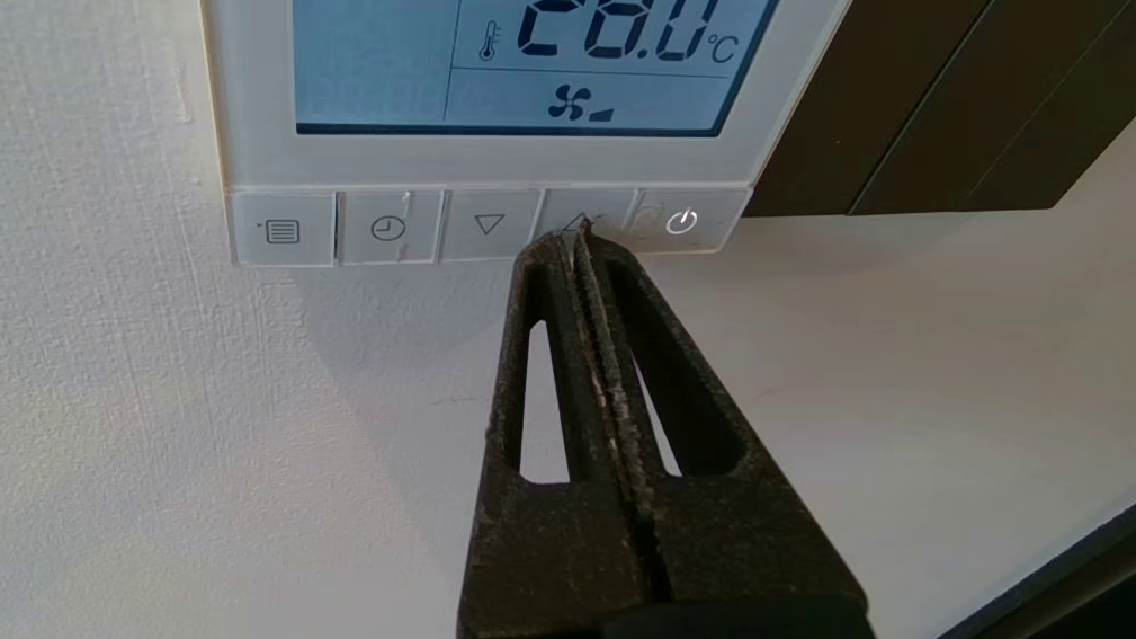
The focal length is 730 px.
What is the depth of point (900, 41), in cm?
11.2
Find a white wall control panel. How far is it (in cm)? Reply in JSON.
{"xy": [250, 53], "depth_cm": 8.9}
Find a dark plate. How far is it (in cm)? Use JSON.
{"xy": [923, 53], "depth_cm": 11.5}
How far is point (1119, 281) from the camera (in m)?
0.20
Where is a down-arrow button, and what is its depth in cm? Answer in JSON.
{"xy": [489, 224], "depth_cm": 11.3}
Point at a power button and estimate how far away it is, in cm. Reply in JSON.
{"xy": [682, 222], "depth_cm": 11.9}
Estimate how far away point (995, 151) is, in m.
0.14
